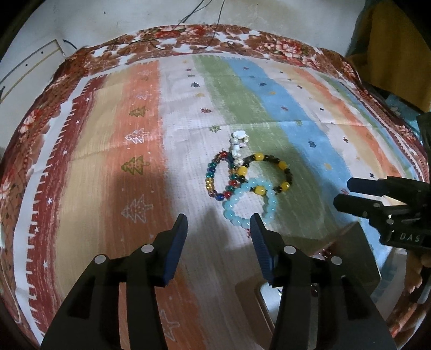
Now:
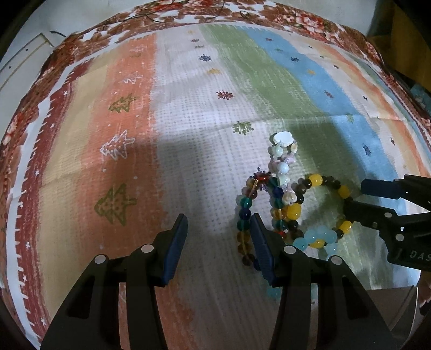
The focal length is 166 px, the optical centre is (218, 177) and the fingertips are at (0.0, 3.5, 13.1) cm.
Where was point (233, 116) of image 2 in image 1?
[209, 122]
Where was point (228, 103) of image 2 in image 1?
[207, 115]
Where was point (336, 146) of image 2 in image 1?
[281, 140]
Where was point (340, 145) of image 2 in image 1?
[284, 139]
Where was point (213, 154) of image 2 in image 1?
[195, 141]
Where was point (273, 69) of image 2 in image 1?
[242, 92]
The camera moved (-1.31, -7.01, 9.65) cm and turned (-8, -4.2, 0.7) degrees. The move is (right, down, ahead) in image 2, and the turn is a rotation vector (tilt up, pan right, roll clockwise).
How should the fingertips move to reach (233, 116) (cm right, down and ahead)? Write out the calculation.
Same point in image 1: (209, 122)
Lens distortion: small
With the camera's turn undone = (209, 122) rotated by (8, 4.2, -0.7) degrees = (220, 95)
Shift in y = 95 - 116 = -21 px
Pixels from centre = 95 - 177 = -82 px
Depth = (focal length * move down - pixels from centre * move ahead) / shift = (166 * (-7.01) - (-82) * 9.65) / (-21) = (-1163.66 - (-791.3)) / (-21) = -372.36 / (-21) = 17.7 cm
Right of the camera ~ 1.7 cm
Down from the camera ~ -6.9 cm
Offset = (right, down, depth) - fingertips = (1.7, -6.9, 17.7) - (0.0, 3.5, 13.1) = (1.7, -10.4, 4.6) cm
Between the fingers? no
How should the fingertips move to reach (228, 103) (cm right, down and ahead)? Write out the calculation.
Same point in image 1: (207, 115)
Lens distortion: small
With the camera's turn undone = (207, 115) rotated by (8, 4.2, -0.7) degrees = (218, 87)
Shift in y = 87 - 103 = -16 px
Pixels from centre = 87 - 177 = -90 px
Depth = (focal length * move down - pixels from centre * move ahead) / shift = (166 * (-7.01) - (-90) * 9.65) / (-16) = (-1163.66 - (-868.5)) / (-16) = -295.16 / (-16) = 18.4 cm
Right of the camera ~ 1.2 cm
Down from the camera ~ -8.9 cm
Offset = (right, down, depth) - fingertips = (1.2, -8.9, 18.4) - (0.0, 3.5, 13.1) = (1.2, -12.4, 5.3) cm
Between the fingers? no
